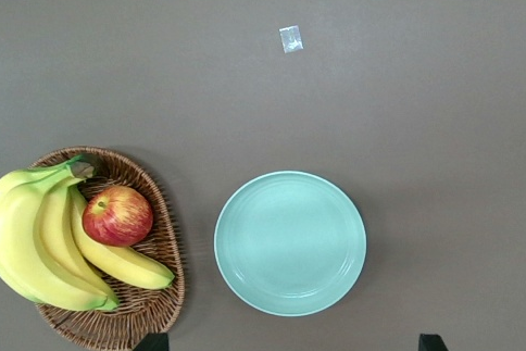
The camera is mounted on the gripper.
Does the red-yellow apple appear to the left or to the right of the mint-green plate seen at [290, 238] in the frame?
left
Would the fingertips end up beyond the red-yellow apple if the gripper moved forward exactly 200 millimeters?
No.
